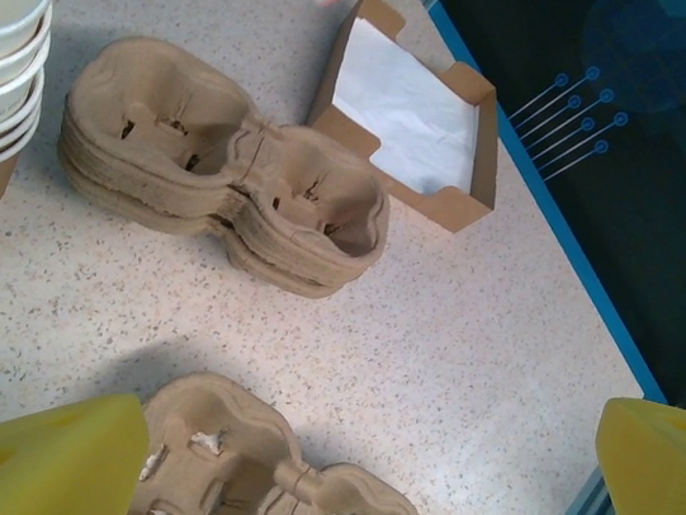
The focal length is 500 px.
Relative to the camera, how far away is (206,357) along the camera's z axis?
1.141 ft

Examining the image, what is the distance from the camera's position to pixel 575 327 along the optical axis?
23.90 inches

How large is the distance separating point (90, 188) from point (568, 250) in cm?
61.3

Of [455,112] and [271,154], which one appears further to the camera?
[455,112]

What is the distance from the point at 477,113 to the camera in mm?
627

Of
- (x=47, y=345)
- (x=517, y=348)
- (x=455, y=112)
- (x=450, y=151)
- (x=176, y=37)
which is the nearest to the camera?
(x=47, y=345)

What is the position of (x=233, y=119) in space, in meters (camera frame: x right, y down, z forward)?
(-0.074, -0.094, 0.337)

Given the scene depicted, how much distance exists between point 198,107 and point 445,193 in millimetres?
262

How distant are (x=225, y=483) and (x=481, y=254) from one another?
1.205 feet

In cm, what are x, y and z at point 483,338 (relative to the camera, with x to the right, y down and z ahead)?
(14.6, 8.3, 50.9)

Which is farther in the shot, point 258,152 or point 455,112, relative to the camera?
point 455,112

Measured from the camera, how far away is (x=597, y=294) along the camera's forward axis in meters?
0.68

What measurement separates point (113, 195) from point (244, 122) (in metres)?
0.09

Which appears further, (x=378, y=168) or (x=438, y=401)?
(x=378, y=168)

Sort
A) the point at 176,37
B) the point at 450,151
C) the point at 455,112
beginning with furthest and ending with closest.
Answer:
1. the point at 455,112
2. the point at 450,151
3. the point at 176,37

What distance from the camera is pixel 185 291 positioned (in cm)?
35.8

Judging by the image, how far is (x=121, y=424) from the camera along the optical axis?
8.8 cm

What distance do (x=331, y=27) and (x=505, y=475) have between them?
515 mm

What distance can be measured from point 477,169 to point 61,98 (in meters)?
0.42

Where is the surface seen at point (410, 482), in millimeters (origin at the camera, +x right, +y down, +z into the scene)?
(54, 179, 395)

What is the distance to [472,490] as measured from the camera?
42.6cm

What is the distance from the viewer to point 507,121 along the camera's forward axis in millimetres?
744

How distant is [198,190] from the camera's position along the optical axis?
28.9cm
